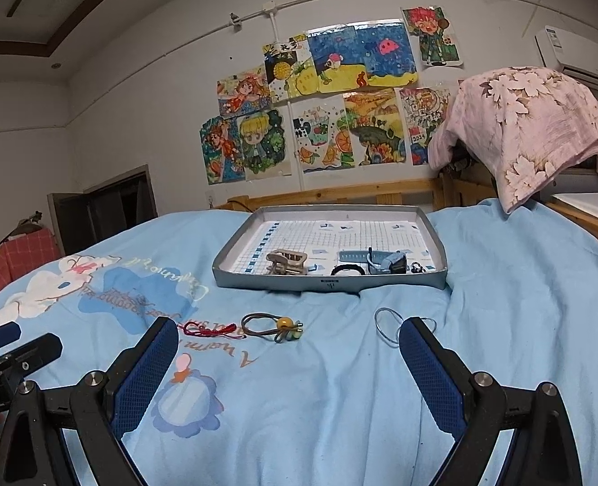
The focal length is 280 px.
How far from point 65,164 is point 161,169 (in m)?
1.393

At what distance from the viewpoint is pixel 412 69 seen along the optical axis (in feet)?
3.451

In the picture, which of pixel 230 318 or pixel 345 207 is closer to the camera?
pixel 230 318

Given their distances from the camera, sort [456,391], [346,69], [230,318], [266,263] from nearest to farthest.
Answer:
[456,391]
[230,318]
[266,263]
[346,69]

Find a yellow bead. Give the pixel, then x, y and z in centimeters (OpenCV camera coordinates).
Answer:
(286, 322), at (-1.3, 8.4, 28.6)

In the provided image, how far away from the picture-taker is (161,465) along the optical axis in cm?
11.0

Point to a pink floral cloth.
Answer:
(540, 128)

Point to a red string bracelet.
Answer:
(204, 331)

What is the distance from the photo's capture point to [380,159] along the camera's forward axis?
48.45 inches

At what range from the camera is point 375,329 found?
0.265 metres

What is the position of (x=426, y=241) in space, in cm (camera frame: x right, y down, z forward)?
(22.7, -0.2, 45.8)

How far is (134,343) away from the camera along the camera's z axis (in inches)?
10.28

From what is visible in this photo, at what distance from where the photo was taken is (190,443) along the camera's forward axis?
130 millimetres

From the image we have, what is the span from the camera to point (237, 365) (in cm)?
23.7

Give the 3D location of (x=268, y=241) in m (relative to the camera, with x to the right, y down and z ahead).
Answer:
(-0.057, -0.002, 0.523)

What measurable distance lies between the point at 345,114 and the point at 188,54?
1.041m

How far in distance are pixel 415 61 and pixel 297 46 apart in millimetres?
599

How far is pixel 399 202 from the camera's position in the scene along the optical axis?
3.987ft

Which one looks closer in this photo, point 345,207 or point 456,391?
point 456,391

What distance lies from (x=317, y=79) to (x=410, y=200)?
732mm

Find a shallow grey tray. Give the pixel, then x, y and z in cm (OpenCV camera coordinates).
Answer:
[329,285], at (4.1, 5.6, 36.8)

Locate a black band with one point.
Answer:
(348, 271)

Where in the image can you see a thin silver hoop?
(388, 325)
